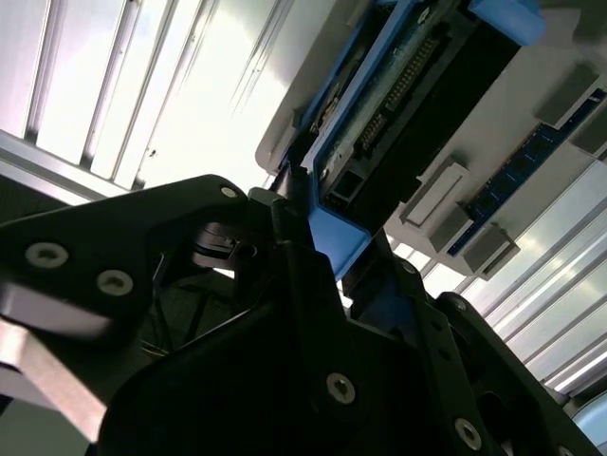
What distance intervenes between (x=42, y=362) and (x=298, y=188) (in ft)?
0.300

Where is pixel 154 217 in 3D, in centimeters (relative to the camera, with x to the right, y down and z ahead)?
(-3.3, -0.2, 8.4)

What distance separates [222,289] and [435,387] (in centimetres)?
132.2

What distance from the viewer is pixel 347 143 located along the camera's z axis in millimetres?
117

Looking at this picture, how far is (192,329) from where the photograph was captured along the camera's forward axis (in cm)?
126.1

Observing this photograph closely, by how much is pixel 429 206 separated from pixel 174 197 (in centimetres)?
21.9

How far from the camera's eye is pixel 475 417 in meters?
0.071

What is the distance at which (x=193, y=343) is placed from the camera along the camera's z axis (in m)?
0.070

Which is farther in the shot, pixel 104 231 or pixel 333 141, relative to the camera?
pixel 333 141

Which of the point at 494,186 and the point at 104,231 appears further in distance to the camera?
the point at 494,186

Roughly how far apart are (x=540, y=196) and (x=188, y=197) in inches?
10.89

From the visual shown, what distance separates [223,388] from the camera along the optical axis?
0.207 ft

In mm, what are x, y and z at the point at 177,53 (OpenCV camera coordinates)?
(-80, -111, 240)

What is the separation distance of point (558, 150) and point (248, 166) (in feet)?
0.718

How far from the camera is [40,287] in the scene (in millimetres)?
58

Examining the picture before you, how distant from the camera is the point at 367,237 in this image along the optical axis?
119 mm

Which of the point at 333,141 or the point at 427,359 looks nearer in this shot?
the point at 427,359

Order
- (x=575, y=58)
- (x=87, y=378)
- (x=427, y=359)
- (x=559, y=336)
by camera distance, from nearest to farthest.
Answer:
(x=87, y=378)
(x=427, y=359)
(x=575, y=58)
(x=559, y=336)

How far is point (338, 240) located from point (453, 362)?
51 mm

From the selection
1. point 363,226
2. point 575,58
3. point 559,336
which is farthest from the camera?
point 559,336

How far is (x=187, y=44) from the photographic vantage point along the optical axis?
237mm

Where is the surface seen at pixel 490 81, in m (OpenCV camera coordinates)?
(0.049, -0.037, 0.096)

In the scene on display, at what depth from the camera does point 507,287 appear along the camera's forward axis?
0.331 m
